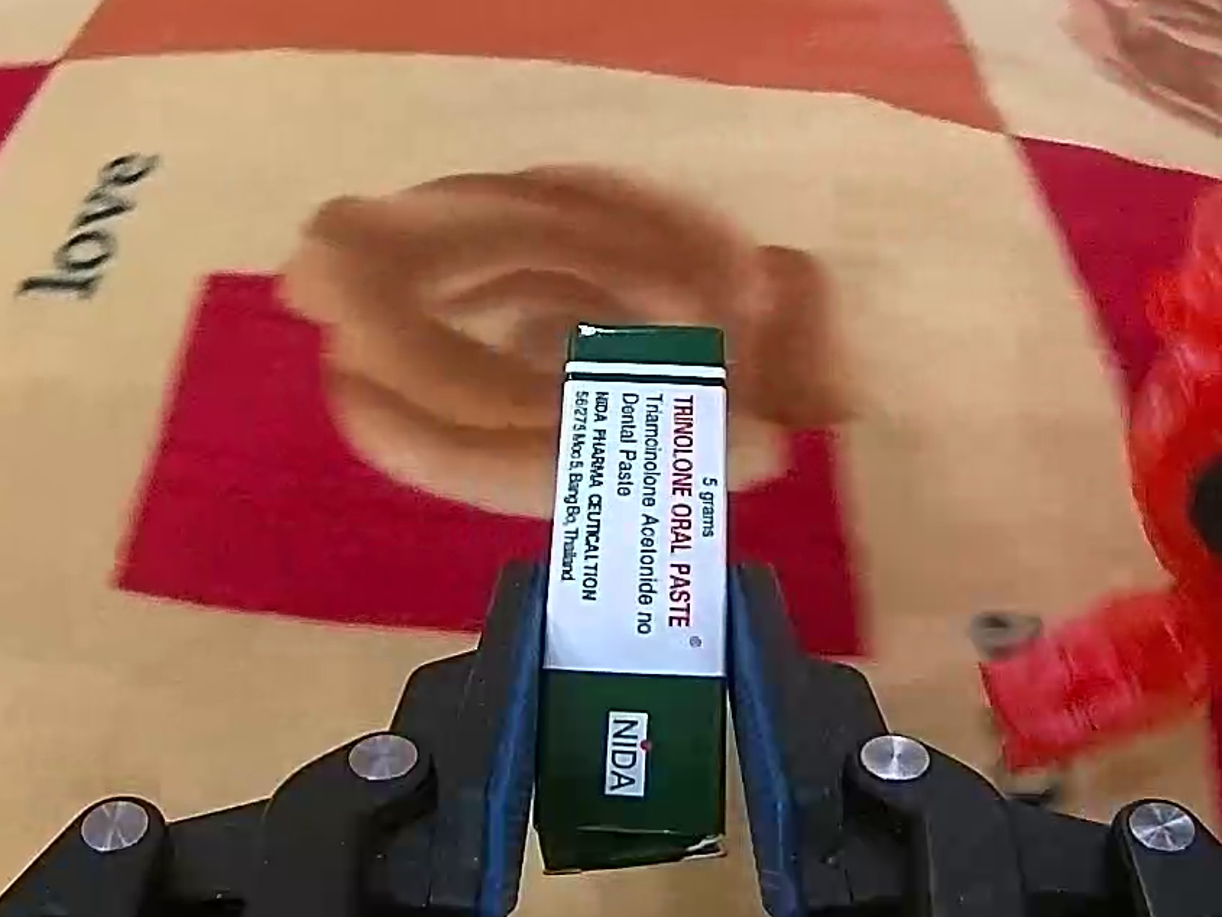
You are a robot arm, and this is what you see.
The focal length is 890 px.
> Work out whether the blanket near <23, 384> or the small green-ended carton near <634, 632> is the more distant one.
It would be the blanket.
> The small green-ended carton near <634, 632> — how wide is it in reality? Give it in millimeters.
The small green-ended carton near <634, 632>: about 22 millimeters.
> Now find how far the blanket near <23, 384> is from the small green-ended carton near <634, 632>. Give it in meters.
Close to 0.176 meters.
